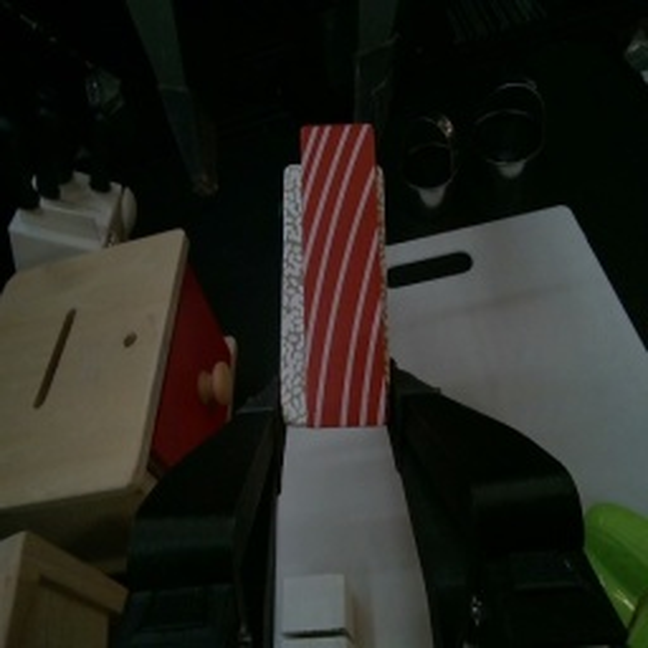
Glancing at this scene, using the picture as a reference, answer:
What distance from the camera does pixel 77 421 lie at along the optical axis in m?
0.195

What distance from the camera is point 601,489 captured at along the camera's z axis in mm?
224

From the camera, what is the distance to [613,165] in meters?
0.338

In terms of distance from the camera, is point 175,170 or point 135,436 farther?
point 175,170

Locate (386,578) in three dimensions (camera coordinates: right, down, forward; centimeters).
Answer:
(3.4, 10.7, 22.4)

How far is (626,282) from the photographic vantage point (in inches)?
11.15

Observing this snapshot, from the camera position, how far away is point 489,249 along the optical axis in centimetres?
32.1

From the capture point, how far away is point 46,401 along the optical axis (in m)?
0.205

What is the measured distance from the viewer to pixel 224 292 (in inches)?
14.04

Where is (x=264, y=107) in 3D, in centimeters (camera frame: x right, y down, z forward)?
(-7.5, -20.4, 49.1)

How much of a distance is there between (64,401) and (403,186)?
0.275 metres

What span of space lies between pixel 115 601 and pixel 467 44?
52.4cm

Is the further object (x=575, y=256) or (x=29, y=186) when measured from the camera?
(x=575, y=256)

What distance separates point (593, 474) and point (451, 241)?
166 mm

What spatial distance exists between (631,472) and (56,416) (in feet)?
1.028

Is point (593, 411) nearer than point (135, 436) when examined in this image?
No

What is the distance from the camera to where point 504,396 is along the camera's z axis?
0.856 feet
